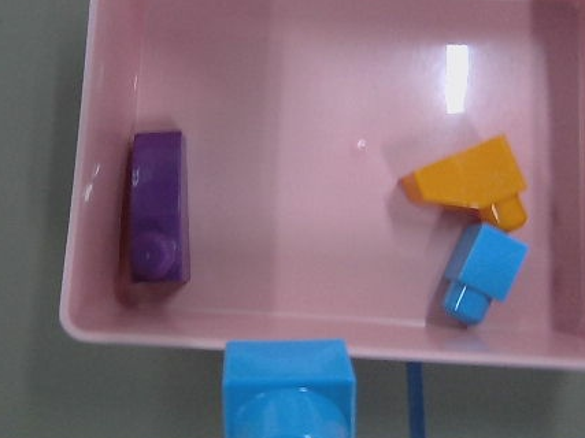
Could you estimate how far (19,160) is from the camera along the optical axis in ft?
1.37

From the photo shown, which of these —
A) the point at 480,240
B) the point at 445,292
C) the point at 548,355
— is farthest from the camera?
the point at 445,292

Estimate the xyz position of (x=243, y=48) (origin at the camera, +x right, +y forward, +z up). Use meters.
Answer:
(-0.034, 0.434, 0.118)

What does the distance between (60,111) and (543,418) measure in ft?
1.24

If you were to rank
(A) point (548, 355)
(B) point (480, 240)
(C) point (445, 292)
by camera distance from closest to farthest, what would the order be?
(A) point (548, 355), (B) point (480, 240), (C) point (445, 292)

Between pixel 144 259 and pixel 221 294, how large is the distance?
0.07 meters

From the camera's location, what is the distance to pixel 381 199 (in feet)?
1.42

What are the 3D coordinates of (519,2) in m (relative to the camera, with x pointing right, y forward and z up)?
(0.159, 0.451, 0.152)

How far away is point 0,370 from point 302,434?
1.077ft

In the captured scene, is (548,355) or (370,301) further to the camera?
(370,301)

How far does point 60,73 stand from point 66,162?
0.06m

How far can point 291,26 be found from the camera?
438 mm

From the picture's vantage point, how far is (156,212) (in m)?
0.38

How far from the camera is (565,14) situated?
1.485 feet

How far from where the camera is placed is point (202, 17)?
43.4 cm

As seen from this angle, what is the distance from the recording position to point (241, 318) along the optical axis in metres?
0.41

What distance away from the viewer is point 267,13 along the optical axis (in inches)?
17.21

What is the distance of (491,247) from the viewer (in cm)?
40.3

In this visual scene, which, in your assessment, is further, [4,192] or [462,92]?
[462,92]

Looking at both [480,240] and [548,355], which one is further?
[480,240]

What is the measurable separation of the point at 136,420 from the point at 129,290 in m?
0.08

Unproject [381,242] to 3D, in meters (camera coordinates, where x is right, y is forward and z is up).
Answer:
(0.059, 0.430, -0.016)

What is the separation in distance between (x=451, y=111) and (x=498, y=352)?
0.18 m
